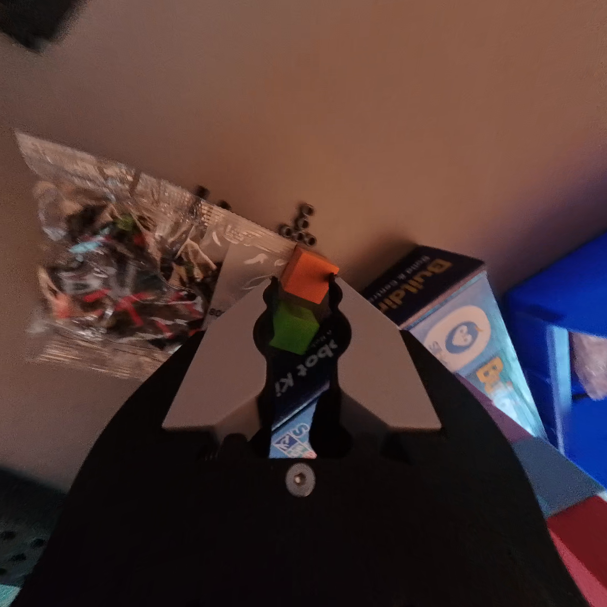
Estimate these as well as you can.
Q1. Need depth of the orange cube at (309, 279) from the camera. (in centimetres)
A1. Around 15.0 centimetres.

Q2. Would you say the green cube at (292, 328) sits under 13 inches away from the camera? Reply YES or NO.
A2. YES

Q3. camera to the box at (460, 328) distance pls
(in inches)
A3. Somewhere near 5.9 inches.

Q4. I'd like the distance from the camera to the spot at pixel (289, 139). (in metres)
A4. 0.143 metres, roughly.

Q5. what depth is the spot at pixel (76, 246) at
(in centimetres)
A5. It's roughly 13.6 centimetres from the lens.

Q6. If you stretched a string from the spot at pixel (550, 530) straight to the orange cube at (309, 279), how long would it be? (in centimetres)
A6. Somewhere around 14.1 centimetres.

